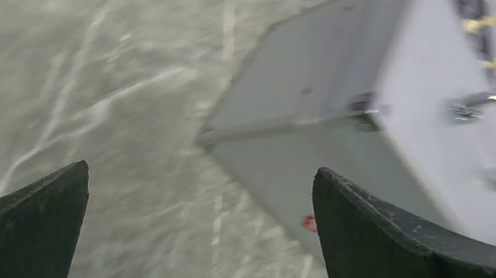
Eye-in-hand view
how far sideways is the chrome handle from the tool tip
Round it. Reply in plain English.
Something like 0.18 metres right.
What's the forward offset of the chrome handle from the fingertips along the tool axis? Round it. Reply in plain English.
I'd say 0.11 metres.
